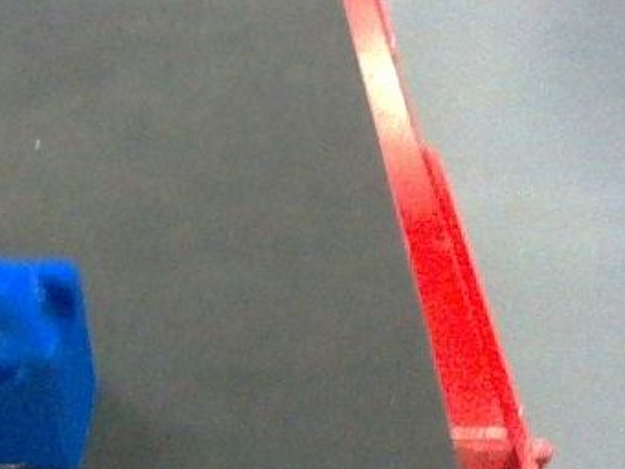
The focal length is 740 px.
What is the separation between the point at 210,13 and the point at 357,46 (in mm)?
121

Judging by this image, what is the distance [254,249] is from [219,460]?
5.26 inches

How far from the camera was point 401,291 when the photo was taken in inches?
15.57

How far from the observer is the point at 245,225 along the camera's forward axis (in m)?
0.42

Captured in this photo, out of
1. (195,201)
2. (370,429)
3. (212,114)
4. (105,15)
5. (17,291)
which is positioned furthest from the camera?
(105,15)

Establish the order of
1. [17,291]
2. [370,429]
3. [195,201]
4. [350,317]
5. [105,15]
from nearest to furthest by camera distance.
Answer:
[17,291], [370,429], [350,317], [195,201], [105,15]

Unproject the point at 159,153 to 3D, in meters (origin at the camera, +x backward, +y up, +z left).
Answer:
(-0.457, 0.050, 0.095)

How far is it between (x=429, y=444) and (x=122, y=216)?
0.680 ft

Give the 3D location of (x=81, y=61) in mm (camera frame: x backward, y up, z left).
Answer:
(-524, 122, 164)

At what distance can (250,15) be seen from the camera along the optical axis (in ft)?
2.01

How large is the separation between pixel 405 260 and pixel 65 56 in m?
0.29

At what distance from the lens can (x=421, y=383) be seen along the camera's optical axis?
35.1cm

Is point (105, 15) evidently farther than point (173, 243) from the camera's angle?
Yes

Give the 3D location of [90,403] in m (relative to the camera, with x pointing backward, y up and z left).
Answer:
(-0.309, -0.074, 0.096)

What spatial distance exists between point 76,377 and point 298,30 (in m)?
0.41

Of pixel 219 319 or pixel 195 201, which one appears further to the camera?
pixel 195 201

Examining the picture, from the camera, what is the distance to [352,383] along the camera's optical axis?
0.34 m

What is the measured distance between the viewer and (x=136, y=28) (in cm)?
57.2

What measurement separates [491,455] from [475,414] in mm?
23

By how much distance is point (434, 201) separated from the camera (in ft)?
1.57

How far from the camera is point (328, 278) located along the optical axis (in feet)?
1.30

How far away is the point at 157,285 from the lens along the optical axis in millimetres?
373

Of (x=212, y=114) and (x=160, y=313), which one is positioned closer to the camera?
(x=160, y=313)
